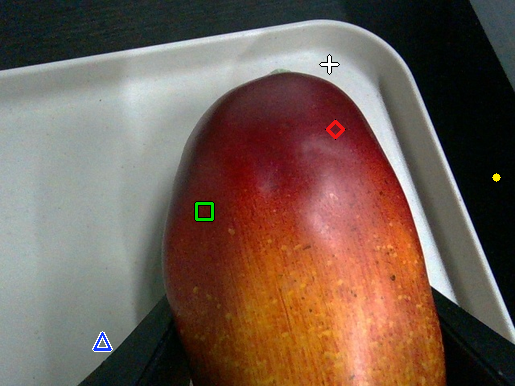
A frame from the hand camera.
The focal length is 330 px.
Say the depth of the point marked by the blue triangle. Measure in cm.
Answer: 10.3 cm.
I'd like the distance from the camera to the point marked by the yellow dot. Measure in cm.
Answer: 12.5 cm.
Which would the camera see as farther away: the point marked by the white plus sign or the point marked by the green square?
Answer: The point marked by the white plus sign.
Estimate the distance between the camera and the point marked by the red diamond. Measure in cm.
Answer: 7.1 cm.
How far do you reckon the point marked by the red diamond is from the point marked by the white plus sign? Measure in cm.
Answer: 6.9 cm.
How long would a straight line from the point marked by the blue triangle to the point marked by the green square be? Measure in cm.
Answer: 6.9 cm.
